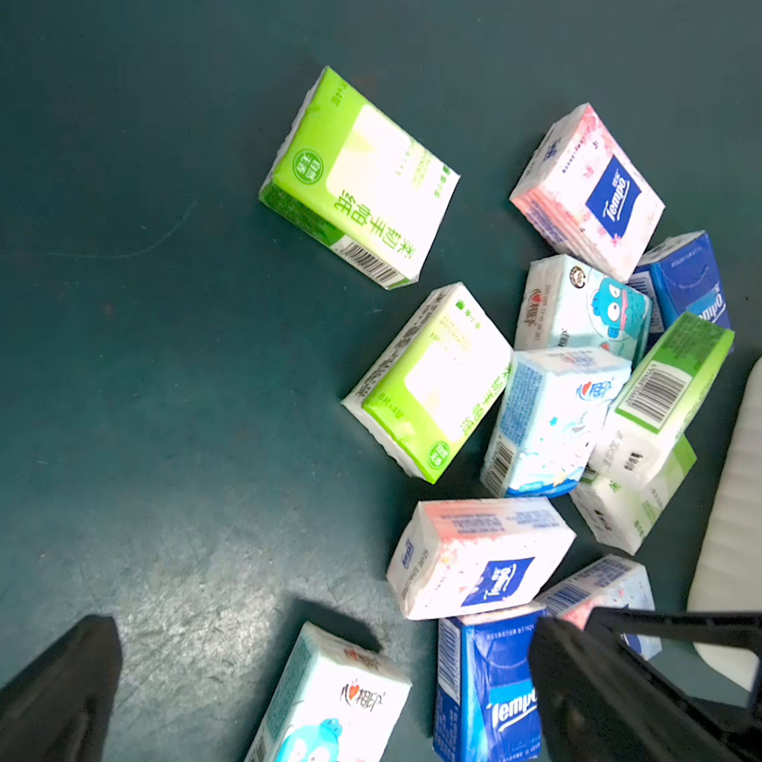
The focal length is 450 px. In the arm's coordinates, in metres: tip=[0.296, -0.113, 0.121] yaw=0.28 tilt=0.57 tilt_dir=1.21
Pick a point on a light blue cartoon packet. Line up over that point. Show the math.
Light blue cartoon packet: at (317, 748)
Spot straight below the gripper: (238, 510)
Error right in the image ≈ 0.028 m
Error up in the image ≈ -0.091 m
Image right, in the arm's axes = (cos(yaw), sin(yaw)) = (cos(0.28), sin(0.28)) = (0.961, 0.276)
Image up, in the arm's axes = (-sin(yaw), cos(yaw)) = (-0.276, 0.961)
Move = error right * image right + error up * image up = 0.028 * (0.961, 0.276) + (-0.091) * (-0.276, 0.961) = (0.052, -0.080) m
Target = tip + move = (0.296, -0.113) + (0.052, -0.080) = (0.348, -0.193) m
Length of the move = sqrt(0.052^2 + (-0.080)^2) = 0.095 m
Already lined up (within 0.02 m)? 0.095 >= 0.02, so no
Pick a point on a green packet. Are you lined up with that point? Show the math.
Green packet: at (357, 182)
Spot straight below the gripper: (238, 510)
Error right in the image ≈ 0.044 m
Error up in the image ≈ 0.128 m
Image right, in the arm's axes = (cos(yaw), sin(yaw)) = (cos(0.28), sin(0.28)) = (0.961, 0.276)
Image up, in the arm's axes = (-sin(yaw), cos(yaw)) = (-0.276, 0.961)
Move = error right * image right + error up * image up = 0.044 * (0.961, 0.276) + 0.128 * (-0.276, 0.961) = (0.007, 0.135) m
Target = tip + move = (0.296, -0.113) + (0.007, 0.135) = (0.303, 0.022) m
Length of the move = sqrt(0.007^2 + 0.135^2) = 0.135 m
Lined up (within 0.02 m)? 0.135 >= 0.02, so no
